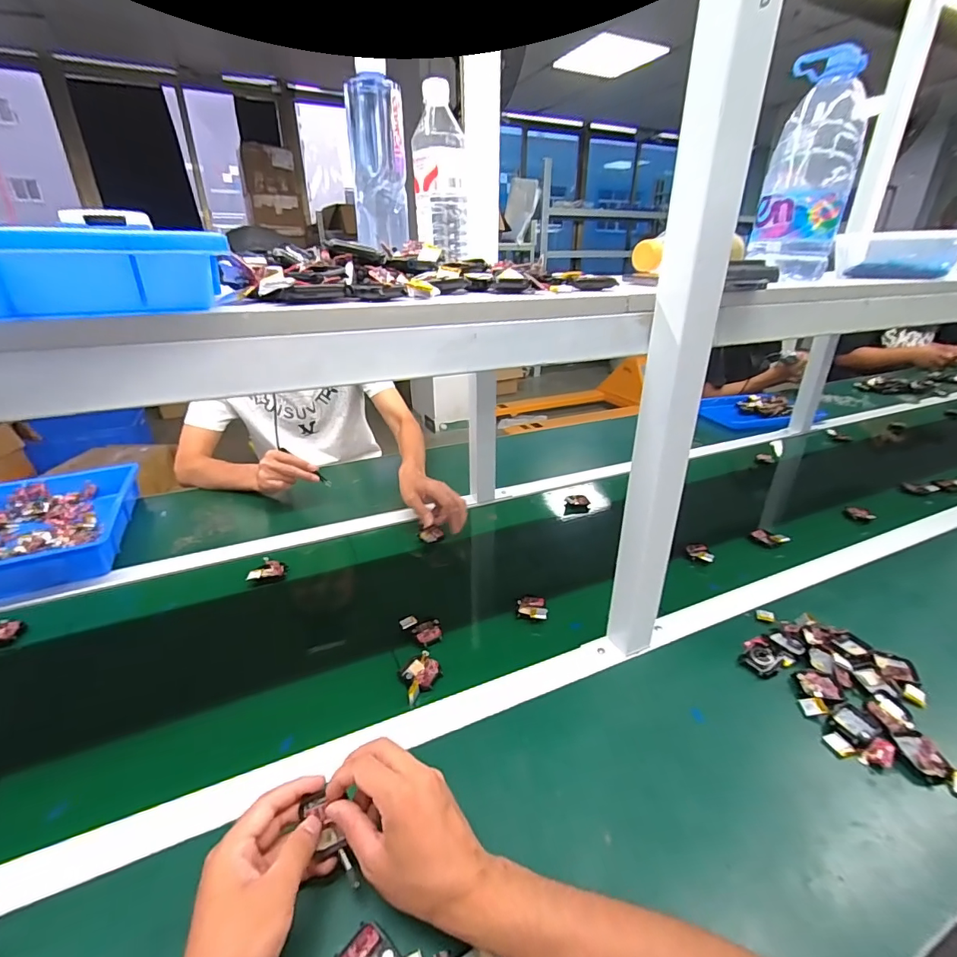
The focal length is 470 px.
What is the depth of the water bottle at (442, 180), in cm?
60.8
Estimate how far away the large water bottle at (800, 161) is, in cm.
59.0
